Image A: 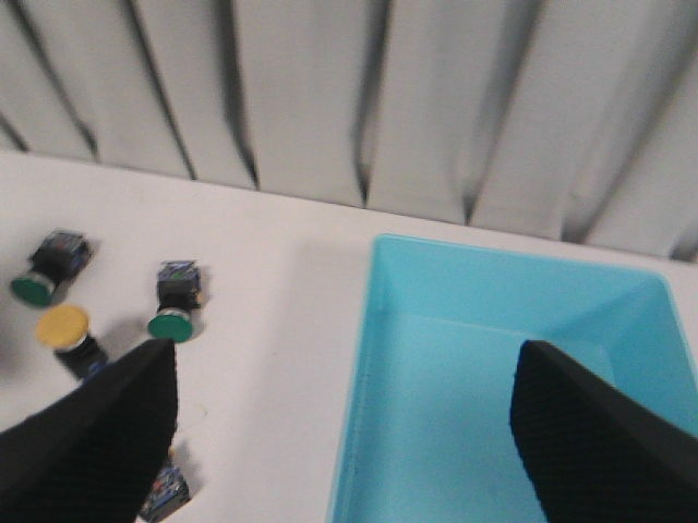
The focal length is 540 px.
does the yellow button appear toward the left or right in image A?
Left.

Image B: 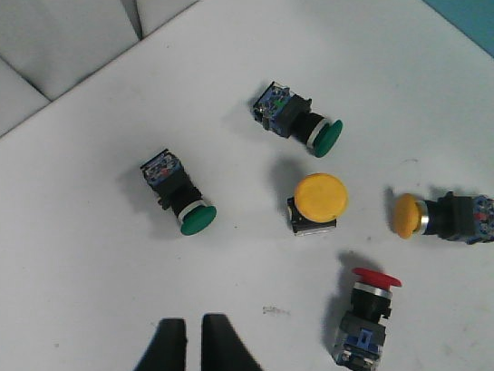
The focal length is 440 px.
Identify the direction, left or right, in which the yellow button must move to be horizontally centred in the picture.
Left.

